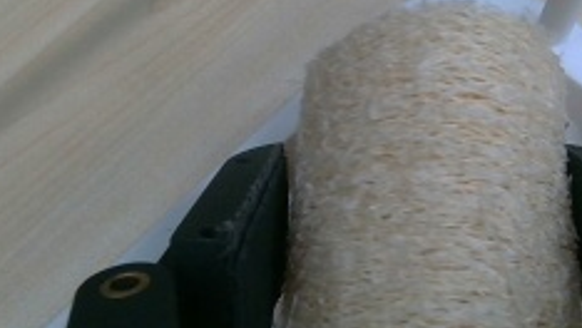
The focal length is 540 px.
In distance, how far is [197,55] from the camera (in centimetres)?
14.5

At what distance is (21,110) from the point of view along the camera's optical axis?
0.482 feet

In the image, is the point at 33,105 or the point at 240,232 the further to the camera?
the point at 33,105

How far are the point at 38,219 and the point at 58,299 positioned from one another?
20 mm

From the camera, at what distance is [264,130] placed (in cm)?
13.1

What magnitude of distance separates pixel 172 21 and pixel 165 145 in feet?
0.12

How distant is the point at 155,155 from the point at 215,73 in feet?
0.08

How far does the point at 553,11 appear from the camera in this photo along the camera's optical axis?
0.341ft

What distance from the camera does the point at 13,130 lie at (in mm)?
145

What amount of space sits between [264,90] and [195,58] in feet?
0.07

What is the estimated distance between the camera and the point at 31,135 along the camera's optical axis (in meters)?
0.14

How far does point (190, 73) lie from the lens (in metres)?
0.14

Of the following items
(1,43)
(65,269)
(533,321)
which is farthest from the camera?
(1,43)

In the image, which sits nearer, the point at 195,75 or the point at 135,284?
the point at 135,284

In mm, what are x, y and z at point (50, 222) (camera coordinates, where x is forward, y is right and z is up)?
(135, -55, -14)

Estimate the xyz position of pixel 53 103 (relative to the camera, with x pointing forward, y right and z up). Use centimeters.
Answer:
(14.6, -5.9, 1.6)

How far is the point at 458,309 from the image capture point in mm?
60

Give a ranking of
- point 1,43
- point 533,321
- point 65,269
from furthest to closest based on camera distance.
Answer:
point 1,43
point 65,269
point 533,321

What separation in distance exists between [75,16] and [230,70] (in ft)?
0.15

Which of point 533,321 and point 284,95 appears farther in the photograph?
point 284,95

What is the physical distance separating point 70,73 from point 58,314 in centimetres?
6.1

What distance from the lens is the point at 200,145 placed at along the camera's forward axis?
136 mm

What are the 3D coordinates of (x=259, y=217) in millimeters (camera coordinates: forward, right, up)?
(75, -4, -7)
